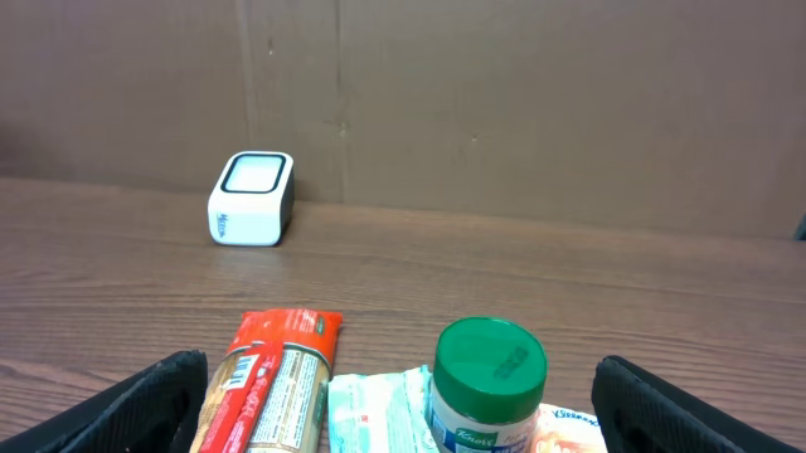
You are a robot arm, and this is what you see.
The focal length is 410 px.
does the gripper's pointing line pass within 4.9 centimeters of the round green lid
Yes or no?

no

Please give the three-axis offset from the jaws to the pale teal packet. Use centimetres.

left 1.7 centimeters, down 15.4 centimeters, forward 13.0 centimeters

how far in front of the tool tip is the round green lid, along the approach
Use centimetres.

10.7 centimeters

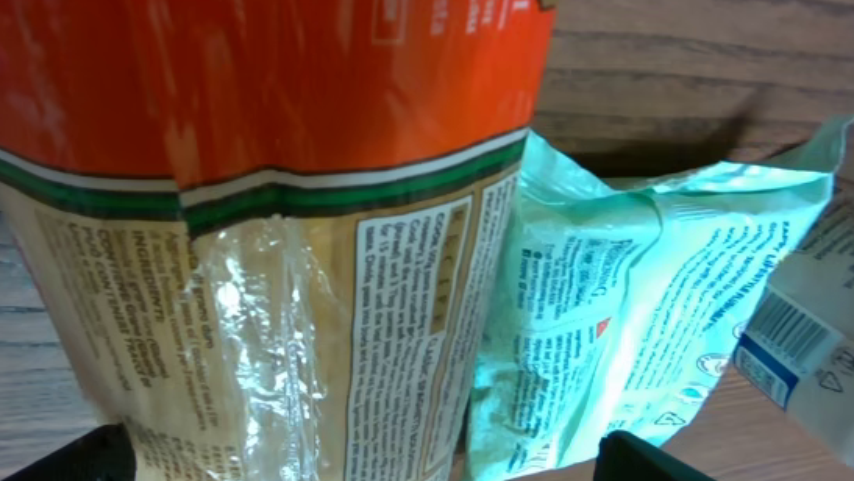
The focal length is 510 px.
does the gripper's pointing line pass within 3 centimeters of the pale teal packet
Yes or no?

no

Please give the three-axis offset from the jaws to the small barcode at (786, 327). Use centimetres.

right 9.9 centimeters, up 0.9 centimeters, forward 3.1 centimeters

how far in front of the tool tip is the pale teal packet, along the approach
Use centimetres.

2.7 centimeters

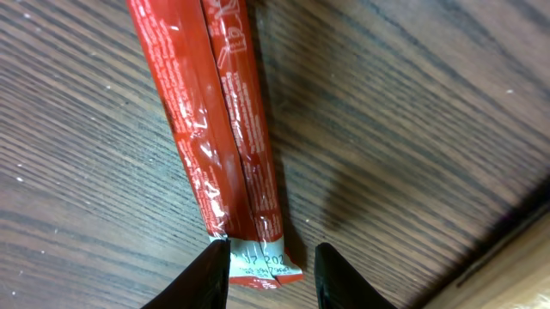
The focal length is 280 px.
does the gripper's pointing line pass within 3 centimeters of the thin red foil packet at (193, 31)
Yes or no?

no

